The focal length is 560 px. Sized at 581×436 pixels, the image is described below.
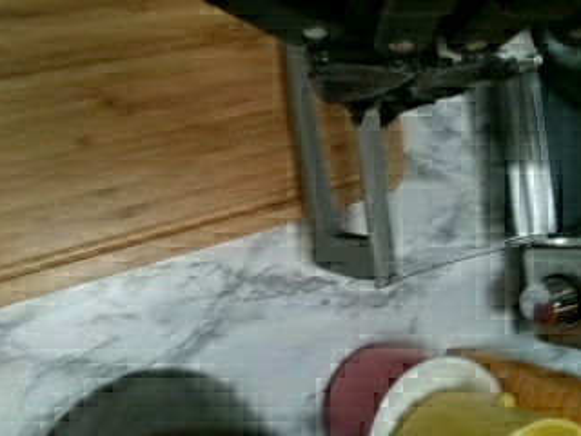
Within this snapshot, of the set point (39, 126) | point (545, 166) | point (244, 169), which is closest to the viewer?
point (39, 126)

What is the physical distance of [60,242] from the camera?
34.8 cm

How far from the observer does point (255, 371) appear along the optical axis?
0.409 meters

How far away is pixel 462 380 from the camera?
37.2cm

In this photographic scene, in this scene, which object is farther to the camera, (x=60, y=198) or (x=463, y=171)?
(x=463, y=171)

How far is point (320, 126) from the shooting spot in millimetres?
415

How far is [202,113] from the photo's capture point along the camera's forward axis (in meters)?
0.384

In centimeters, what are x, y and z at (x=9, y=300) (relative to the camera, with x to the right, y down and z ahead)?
(-17.0, 5.0, 33.7)

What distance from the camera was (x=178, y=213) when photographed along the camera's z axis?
0.375 m

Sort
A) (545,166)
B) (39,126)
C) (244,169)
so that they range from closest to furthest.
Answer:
(39,126), (244,169), (545,166)

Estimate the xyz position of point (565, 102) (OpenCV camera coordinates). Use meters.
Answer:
(0.229, -0.096, 0.474)

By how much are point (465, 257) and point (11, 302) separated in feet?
1.152

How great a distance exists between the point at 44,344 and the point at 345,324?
0.711 feet

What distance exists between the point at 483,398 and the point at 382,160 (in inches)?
6.32

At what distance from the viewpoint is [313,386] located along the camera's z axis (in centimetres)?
42.6

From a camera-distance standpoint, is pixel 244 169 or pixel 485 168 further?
pixel 485 168

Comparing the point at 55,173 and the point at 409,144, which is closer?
the point at 55,173

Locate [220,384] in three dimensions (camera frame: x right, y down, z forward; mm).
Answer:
(-50, 118, 398)

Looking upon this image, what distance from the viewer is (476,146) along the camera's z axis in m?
0.493

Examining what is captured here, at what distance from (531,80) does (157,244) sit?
1.042 ft

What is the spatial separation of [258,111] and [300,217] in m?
0.081

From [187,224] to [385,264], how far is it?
134mm

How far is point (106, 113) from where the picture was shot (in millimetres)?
361
